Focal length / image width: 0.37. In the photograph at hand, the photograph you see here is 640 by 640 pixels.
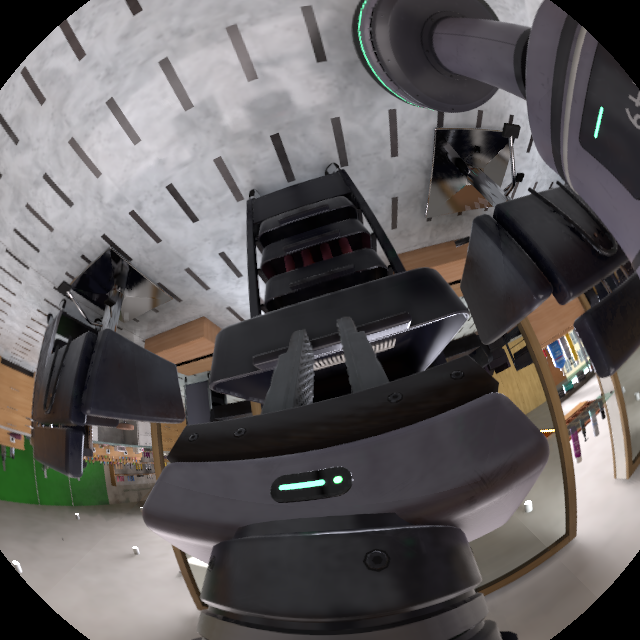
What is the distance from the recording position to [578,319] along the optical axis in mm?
307

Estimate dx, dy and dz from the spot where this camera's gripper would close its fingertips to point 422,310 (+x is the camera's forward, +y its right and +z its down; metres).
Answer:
(0.017, 0.089, -0.023)

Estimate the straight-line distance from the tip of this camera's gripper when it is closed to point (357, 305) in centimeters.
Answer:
5.6

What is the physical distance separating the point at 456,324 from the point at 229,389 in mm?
281

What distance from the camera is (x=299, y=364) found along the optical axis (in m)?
0.129

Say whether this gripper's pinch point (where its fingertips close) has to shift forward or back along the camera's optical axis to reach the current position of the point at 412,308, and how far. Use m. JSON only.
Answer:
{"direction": "forward", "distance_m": 0.021}

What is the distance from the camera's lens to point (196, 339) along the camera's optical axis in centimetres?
135.7

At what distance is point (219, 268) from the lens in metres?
1.102

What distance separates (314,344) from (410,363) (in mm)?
383

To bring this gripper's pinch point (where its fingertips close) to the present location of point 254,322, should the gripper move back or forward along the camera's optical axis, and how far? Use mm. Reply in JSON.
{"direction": "forward", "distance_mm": 56}

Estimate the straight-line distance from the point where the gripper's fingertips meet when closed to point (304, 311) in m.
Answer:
0.056

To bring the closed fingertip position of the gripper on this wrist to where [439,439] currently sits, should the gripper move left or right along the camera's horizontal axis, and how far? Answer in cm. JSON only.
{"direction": "right", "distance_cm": 2.3}

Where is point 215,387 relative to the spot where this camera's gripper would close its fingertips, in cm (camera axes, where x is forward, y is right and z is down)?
(5.5, -12.1, 6.2)

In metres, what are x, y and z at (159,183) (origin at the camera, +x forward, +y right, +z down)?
(0.622, -0.581, -0.495)

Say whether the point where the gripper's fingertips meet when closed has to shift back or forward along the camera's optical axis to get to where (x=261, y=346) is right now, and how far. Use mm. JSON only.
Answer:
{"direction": "forward", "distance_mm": 38}

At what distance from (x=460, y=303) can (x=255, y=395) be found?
297 millimetres

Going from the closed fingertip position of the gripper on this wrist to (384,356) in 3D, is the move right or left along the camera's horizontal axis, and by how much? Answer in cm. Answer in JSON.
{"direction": "right", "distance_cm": 13.5}

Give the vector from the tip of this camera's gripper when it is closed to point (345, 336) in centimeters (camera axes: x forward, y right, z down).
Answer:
(-4.0, 1.2, -0.4)

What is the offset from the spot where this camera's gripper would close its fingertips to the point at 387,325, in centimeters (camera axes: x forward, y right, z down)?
(-0.1, 5.0, -0.9)

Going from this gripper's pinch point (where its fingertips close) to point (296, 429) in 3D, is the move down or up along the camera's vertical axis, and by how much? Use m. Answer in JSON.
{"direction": "down", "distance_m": 0.018}
